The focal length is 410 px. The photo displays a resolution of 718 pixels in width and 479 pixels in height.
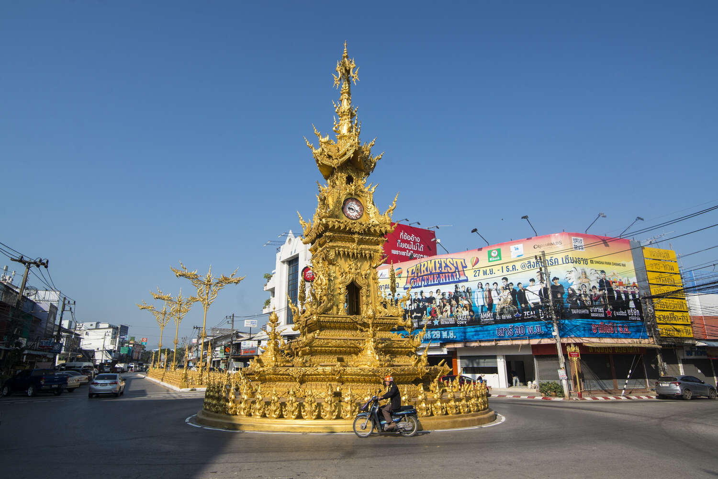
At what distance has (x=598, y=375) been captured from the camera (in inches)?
1234

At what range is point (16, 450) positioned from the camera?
9.11 meters

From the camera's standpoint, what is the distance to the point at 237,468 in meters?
7.32

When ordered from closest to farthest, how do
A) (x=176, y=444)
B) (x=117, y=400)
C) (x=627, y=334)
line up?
(x=176, y=444) < (x=117, y=400) < (x=627, y=334)

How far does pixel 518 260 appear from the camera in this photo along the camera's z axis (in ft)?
119

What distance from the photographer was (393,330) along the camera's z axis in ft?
54.4

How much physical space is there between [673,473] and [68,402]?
2691 cm

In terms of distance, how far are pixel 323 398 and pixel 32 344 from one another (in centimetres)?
4479

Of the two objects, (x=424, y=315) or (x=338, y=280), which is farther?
(x=424, y=315)

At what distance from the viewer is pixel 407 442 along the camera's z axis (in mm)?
9750

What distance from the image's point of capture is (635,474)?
23.6ft

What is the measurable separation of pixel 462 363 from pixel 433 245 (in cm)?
2013

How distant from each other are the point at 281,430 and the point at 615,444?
8305 millimetres

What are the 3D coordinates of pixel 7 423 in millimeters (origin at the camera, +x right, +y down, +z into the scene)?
(-11839, 6190, 13875)

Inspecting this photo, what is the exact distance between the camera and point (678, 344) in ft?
112

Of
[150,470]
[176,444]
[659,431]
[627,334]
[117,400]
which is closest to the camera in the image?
[150,470]

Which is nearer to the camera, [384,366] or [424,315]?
[384,366]

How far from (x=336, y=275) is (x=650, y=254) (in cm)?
3325

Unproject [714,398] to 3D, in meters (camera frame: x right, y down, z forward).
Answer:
(23.44, 10.50, 27.14)

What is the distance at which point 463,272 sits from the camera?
40906mm

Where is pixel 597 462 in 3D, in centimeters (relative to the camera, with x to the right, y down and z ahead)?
(462, 432, 797)

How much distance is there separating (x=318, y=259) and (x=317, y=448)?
885 centimetres

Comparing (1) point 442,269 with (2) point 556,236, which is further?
(1) point 442,269
